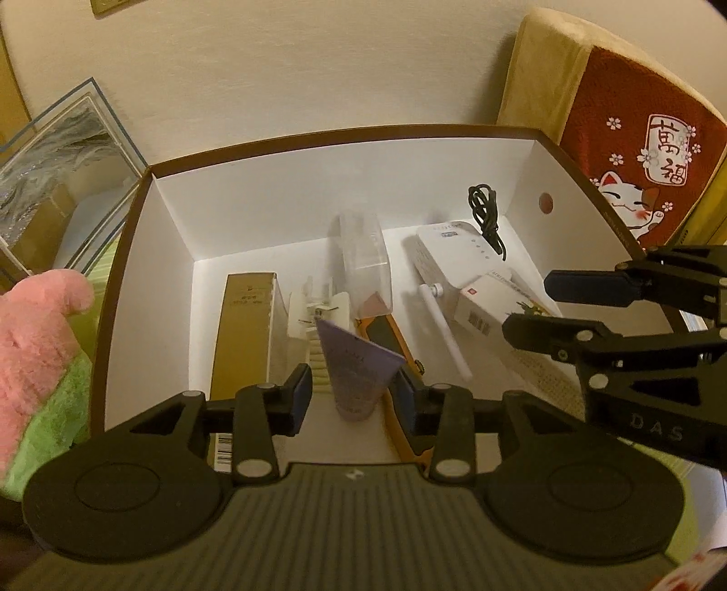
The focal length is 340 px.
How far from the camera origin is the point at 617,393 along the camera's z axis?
7.7 centimetres

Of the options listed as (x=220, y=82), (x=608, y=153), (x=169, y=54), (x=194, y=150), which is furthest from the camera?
(x=194, y=150)

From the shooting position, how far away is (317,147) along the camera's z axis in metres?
0.24

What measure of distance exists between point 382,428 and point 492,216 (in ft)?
0.61

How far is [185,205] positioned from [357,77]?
0.27 metres

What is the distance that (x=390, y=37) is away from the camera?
0.32 metres

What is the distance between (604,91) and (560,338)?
23.9cm

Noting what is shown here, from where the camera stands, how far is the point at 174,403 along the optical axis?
8.5cm

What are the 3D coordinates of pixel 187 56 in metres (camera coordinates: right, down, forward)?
(-0.188, -0.263, 0.282)

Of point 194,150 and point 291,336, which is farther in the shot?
point 194,150

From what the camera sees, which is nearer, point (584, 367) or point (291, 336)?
point (584, 367)

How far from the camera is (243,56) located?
30.5 centimetres

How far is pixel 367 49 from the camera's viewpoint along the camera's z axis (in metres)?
0.33

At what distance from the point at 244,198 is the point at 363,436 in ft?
0.67

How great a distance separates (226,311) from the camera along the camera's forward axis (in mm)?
209

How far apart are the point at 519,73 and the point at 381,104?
0.614ft

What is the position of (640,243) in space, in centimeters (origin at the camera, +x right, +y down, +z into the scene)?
(36.4, -5.8, 31.3)

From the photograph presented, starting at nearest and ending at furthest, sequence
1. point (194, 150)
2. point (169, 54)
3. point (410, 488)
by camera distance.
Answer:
point (410, 488), point (169, 54), point (194, 150)

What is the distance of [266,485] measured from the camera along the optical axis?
56mm

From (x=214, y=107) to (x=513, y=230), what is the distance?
379 mm

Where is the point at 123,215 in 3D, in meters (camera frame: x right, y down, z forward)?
(-0.274, -0.088, 0.329)

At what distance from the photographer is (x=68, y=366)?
176 mm
